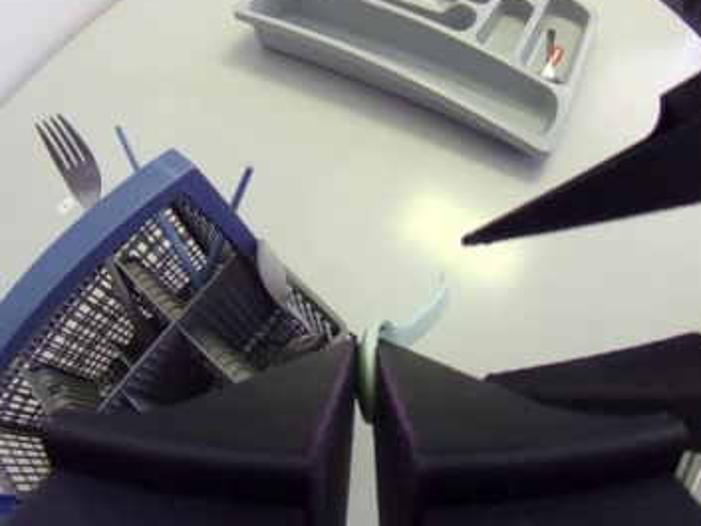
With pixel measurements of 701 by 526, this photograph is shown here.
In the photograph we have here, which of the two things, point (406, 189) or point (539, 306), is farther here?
point (406, 189)

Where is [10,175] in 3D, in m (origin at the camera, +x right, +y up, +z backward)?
(-0.409, 0.096, -0.420)

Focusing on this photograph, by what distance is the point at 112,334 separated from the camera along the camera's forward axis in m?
0.294

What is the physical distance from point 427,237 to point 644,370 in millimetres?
278

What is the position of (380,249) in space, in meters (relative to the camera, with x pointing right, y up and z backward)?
(0.024, 0.011, -0.369)

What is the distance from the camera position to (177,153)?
0.161 metres

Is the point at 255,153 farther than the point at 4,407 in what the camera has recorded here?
Yes

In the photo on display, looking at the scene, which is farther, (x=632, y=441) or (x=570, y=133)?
(x=570, y=133)

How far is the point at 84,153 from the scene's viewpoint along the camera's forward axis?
227mm

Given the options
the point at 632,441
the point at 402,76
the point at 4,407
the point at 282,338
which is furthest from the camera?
the point at 402,76

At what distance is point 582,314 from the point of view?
339 mm

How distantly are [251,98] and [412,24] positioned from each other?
185mm

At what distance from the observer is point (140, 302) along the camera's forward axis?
10.46 inches

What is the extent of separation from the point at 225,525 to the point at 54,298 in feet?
0.441

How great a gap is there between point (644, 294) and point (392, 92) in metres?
0.313

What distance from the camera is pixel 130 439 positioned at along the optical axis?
0.128 ft

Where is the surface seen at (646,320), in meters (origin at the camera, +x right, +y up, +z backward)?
(0.259, -0.055, -0.333)

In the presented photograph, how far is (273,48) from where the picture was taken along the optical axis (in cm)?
46.0

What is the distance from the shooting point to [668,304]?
1.105 feet

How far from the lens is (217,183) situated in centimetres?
40.0

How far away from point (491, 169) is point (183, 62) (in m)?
0.369

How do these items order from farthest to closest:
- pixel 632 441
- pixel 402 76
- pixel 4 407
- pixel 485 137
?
pixel 485 137 > pixel 402 76 > pixel 4 407 > pixel 632 441

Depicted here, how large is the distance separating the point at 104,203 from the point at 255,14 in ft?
1.169
